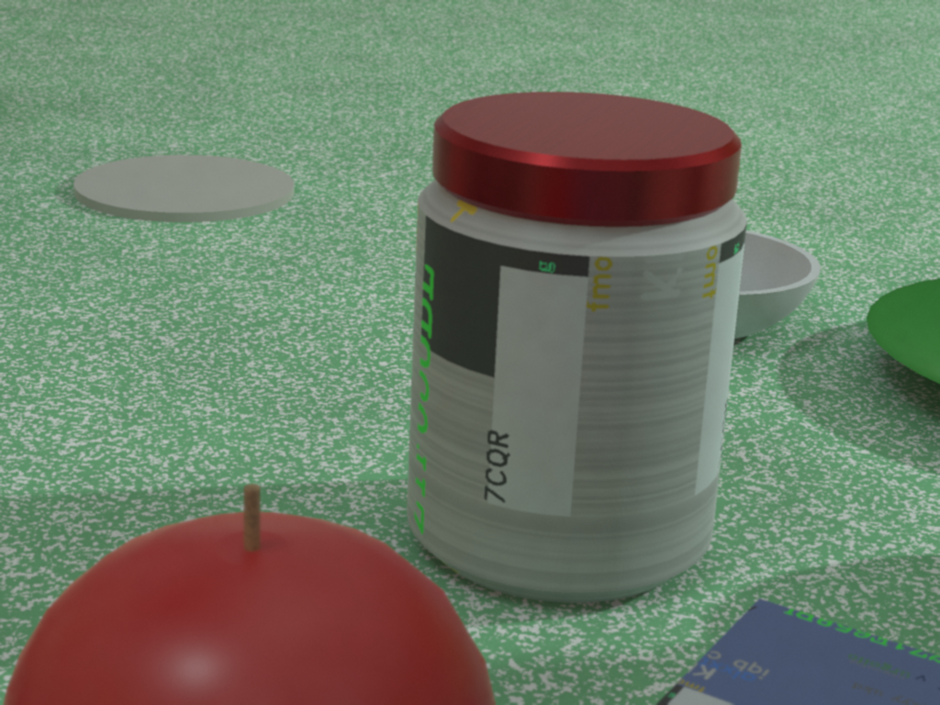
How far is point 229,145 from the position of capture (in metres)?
0.780

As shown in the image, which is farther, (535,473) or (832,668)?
(535,473)

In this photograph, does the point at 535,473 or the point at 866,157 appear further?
the point at 866,157

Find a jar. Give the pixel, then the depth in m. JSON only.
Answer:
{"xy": [573, 341], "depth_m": 0.359}

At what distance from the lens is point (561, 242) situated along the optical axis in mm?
353

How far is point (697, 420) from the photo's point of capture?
14.91 inches

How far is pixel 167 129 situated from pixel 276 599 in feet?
1.944

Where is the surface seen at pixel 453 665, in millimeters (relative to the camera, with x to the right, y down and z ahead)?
(-3, 47, 250)

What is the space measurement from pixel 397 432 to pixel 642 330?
0.437 feet

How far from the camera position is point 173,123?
81.6 centimetres

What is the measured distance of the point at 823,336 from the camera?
1.869 ft

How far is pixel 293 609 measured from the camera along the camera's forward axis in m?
0.240

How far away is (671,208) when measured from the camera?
1.167ft

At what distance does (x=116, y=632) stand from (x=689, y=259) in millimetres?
167

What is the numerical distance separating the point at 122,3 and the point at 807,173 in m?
0.556

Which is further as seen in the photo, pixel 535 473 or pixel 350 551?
pixel 535 473

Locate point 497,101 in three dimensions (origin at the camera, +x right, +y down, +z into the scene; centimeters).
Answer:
(0.7, -6.1, 39.8)

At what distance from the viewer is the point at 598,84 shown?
37.43 inches
